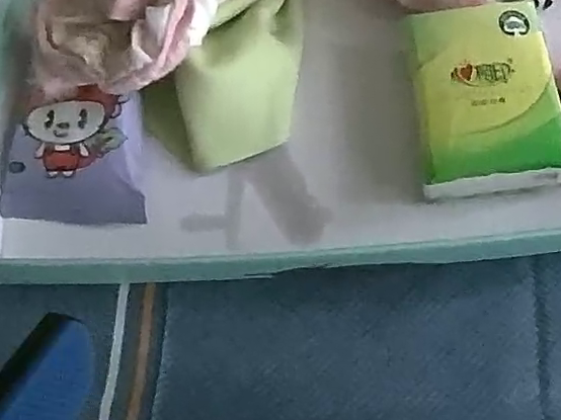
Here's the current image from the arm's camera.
For someone opposite the camera, to bring the purple cartoon pack located at 77,163 closer to the glossy green tissue pack located at 487,102, should I say move it to your left or right?
left
In the camera image, is it false that the purple cartoon pack located at 77,163 isn't on the glossy green tissue pack located at 487,102's right?
no
